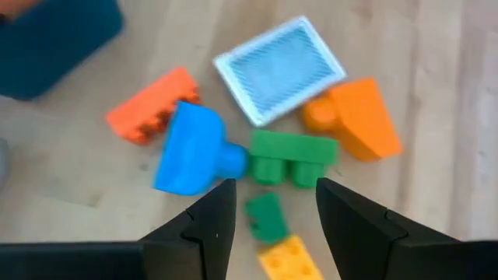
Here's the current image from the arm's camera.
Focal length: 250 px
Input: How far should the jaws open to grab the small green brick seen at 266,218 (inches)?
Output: Close to 1.0 inches.
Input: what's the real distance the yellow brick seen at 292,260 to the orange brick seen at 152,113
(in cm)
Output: 14.1 centimeters
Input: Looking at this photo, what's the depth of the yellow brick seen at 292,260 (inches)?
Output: About 6.8 inches from the camera.
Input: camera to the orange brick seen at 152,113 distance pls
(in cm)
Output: Its depth is about 17.5 centimeters.
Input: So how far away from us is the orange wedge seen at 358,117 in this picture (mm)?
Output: The depth is 189 millimeters.
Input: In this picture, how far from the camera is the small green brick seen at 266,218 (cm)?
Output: Depth: 16.8 centimeters.
